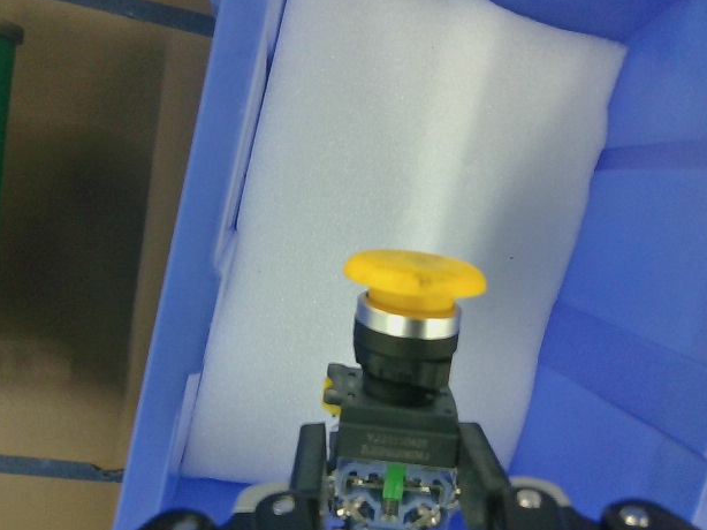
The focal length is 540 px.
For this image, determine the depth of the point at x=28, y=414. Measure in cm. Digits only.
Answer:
27.5
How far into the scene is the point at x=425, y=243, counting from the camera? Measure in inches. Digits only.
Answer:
10.6
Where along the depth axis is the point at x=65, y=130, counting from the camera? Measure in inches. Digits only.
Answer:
10.1
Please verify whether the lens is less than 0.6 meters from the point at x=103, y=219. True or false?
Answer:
true
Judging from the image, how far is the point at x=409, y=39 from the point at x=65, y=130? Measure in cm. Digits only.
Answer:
17.1
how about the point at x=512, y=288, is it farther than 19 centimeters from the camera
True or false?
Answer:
true
